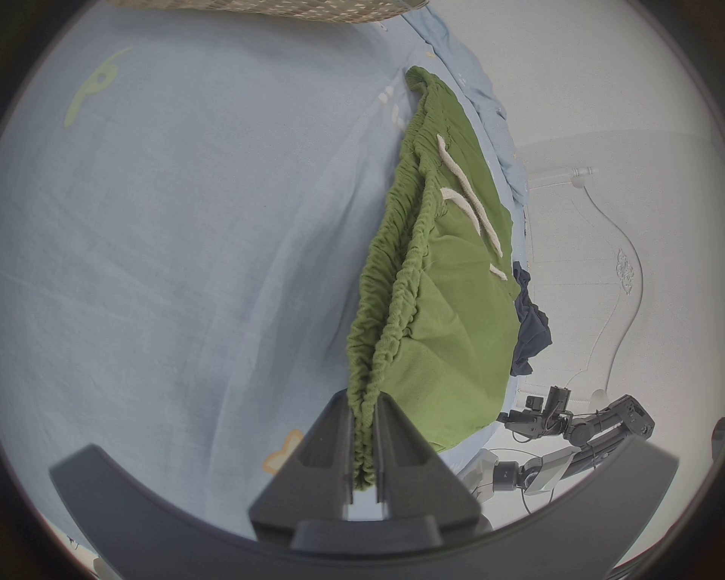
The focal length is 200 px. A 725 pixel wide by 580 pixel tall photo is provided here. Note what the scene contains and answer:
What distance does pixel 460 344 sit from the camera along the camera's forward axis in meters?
0.133

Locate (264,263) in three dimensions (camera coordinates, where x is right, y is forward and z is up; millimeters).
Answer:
(-40, 74, 11)

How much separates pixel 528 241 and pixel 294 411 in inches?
52.32

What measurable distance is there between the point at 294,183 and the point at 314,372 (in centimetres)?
9.0

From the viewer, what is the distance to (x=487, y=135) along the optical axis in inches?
18.11

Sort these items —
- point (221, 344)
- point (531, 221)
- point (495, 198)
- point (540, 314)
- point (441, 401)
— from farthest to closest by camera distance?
point (531, 221), point (540, 314), point (495, 198), point (441, 401), point (221, 344)

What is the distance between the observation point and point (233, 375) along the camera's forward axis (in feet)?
0.212

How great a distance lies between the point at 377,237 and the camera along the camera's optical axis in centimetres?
9.8

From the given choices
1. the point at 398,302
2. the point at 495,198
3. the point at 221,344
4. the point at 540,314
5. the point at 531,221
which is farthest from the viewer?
the point at 531,221

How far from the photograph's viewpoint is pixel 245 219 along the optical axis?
2.69 inches

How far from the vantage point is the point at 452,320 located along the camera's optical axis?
0.407 ft

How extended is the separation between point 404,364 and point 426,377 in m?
0.021

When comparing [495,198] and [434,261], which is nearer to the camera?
[434,261]

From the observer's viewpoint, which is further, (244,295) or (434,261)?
(434,261)

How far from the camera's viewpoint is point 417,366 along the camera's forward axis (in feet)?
0.345

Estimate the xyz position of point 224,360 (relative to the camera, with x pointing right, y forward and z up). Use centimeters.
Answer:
(-5.3, 6.3, -2.7)

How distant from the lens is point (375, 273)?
9.5cm

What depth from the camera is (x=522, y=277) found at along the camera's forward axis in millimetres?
541

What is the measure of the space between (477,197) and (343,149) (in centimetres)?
15.2

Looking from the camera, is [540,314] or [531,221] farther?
[531,221]

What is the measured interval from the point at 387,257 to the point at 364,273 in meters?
0.015

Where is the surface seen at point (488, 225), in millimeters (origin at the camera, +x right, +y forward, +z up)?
(128, 171, 66)

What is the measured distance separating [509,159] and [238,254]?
0.873 metres
